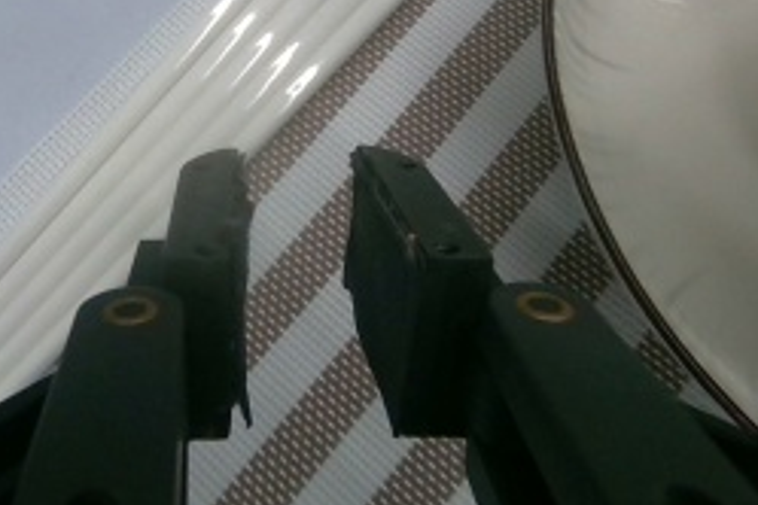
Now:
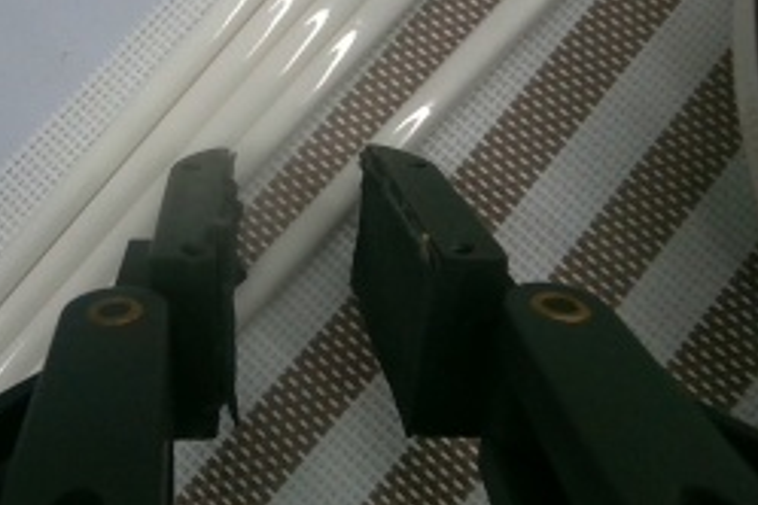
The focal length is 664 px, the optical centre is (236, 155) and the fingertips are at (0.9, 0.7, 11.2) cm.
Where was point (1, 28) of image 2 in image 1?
[24, 57]
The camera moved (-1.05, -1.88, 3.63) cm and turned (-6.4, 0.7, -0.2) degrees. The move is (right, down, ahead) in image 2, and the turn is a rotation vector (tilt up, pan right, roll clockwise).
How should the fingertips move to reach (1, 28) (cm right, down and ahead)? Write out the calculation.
Match in image 1: (24, 57)
Lens distortion: small
Without the rotation = (24, 57) rotated by (6.4, -0.7, 0.2) degrees = (10, -22)
Parallax in y = -22 - 28 = -50 px
Pixels from centre = -22 - 155 = -177 px
Depth = (focal length * move down - pixels from centre * move ahead) / parallax = (664 * (-1.88) - (-177) * 3.63) / (-50) = (-1248.32 - (-642.51)) / (-50) = -605.81 / (-50) = 12.1 cm
Right of the camera = (x - centre x) * depth / focal length = (1 - 236) * 12.1 / 664 = -4.3 cm
Down from the camera = (y - centre y) * depth / focal length = (28 - 155) * 12.1 / 664 = -2.3 cm
From the fingertips = (right, down, depth) - fingertips = (-4.3, -2.3, 12.1) - (0.9, 0.7, 11.2) = (-5.2, -3.0, 0.9) cm
Would the fingertips close on that exact spot? no
